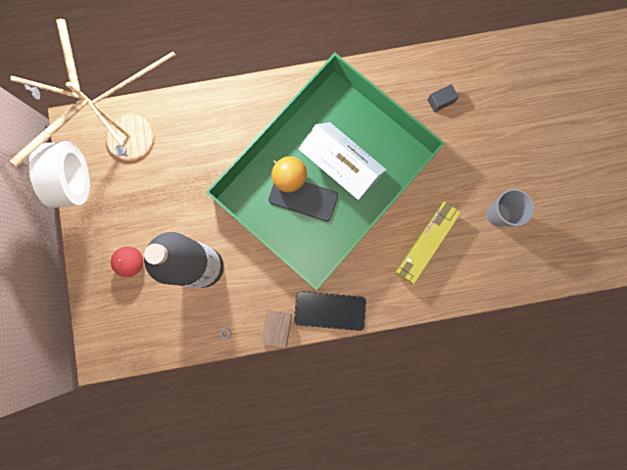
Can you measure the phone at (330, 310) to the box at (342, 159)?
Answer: about 12.4 in
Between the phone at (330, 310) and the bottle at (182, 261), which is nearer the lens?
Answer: the bottle
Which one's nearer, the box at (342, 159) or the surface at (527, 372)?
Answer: the box at (342, 159)
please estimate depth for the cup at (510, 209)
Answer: about 40.0 in
